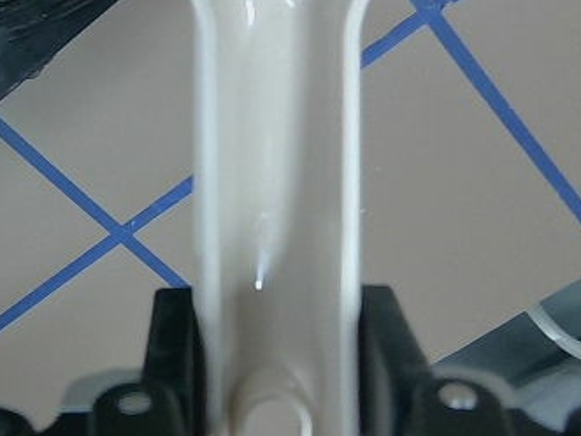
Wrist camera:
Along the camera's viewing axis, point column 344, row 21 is 5.8 inches out.
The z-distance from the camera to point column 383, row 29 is 18.4 inches.
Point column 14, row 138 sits 18.8 inches from the camera.
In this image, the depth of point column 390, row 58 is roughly 18.9 inches.
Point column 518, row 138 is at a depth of 20.6 inches.
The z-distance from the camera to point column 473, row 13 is 18.5 inches.
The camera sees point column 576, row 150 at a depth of 21.0 inches.
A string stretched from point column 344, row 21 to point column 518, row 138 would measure 15.7 inches.
